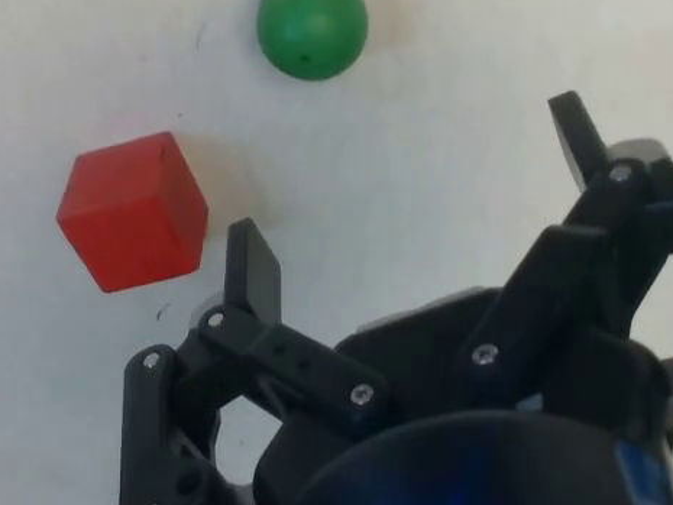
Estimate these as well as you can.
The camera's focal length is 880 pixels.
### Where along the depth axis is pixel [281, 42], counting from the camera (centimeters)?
Estimated at 34.5 centimeters.

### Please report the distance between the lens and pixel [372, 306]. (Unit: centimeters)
49.0 centimeters or so.

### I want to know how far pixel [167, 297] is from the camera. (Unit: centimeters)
48.6 centimeters from the camera.

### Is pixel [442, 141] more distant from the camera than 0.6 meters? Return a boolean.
false

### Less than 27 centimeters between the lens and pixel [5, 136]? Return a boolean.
false

